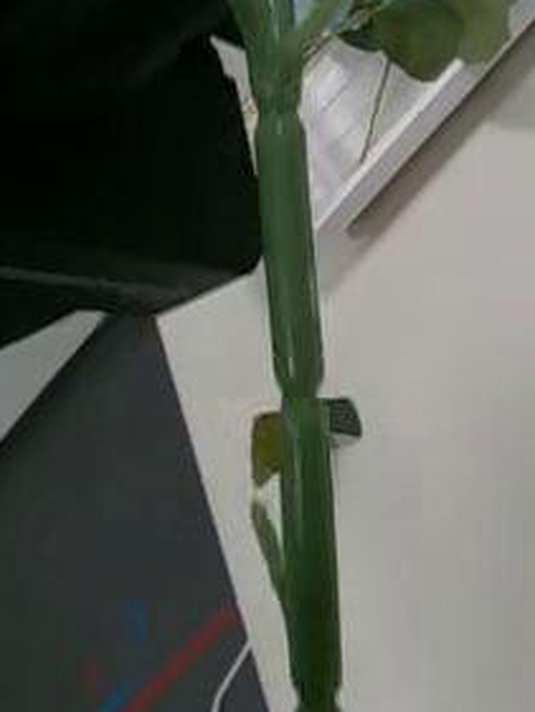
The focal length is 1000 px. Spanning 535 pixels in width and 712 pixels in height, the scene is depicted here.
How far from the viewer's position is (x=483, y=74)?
74.6 cm

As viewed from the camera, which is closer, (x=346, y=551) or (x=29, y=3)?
(x=29, y=3)

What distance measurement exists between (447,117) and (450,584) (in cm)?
37.1

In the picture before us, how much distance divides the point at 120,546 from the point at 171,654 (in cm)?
38.9

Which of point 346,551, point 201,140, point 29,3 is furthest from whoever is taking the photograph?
point 346,551

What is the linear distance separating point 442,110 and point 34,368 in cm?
239.5

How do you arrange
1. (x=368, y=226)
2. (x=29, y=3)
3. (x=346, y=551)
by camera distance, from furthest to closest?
(x=368, y=226) > (x=346, y=551) > (x=29, y=3)

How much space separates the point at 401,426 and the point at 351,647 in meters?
0.140

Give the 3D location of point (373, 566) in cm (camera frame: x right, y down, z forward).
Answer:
(6.5, 12.6, 60.9)

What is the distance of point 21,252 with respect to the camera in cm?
13.2

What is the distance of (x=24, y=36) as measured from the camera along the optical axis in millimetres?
114

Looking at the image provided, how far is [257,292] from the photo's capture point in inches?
33.84

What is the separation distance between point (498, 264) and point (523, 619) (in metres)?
0.235

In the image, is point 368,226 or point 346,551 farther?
point 368,226

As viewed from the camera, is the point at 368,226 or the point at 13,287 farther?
the point at 368,226

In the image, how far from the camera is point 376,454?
25.62 inches

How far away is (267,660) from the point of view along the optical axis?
0.647 m

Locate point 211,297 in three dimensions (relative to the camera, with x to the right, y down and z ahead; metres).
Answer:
(-0.049, -0.054, 0.915)

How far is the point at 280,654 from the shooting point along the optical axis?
2.094 feet

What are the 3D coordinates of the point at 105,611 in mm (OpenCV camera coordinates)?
(-346, 550, 2250)

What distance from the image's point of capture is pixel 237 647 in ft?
6.160

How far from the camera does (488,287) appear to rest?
25.18 inches

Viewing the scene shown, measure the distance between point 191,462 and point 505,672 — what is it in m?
1.780
